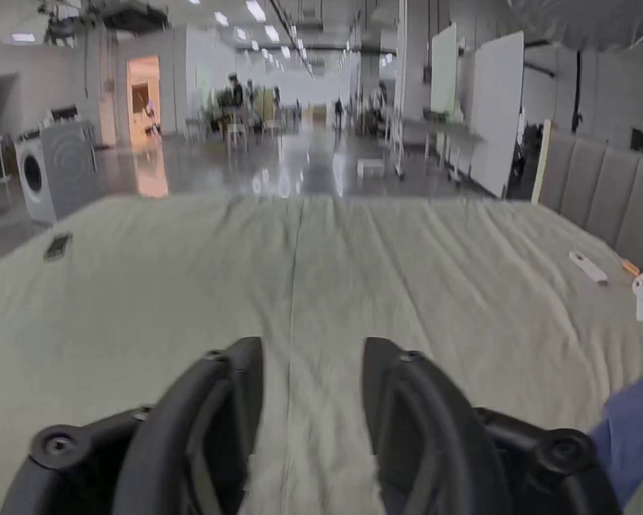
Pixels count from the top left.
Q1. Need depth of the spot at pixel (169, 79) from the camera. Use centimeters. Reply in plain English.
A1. From where the picture was taken, the spot at pixel (169, 79) is about 520 cm away.

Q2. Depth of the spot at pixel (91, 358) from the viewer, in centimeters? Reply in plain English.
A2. From where the picture was taken, the spot at pixel (91, 358) is about 32 cm away.

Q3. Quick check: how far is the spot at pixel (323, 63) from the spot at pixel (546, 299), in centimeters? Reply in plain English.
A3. The estimated distance from the spot at pixel (546, 299) to the spot at pixel (323, 63) is 750 cm.

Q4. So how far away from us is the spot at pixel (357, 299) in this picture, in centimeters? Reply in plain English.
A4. Measured from the camera, the spot at pixel (357, 299) is 50 cm away.

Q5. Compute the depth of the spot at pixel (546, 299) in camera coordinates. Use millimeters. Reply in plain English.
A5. The camera sees the spot at pixel (546, 299) at a depth of 476 mm.

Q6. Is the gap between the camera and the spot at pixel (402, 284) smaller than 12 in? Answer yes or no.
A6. No

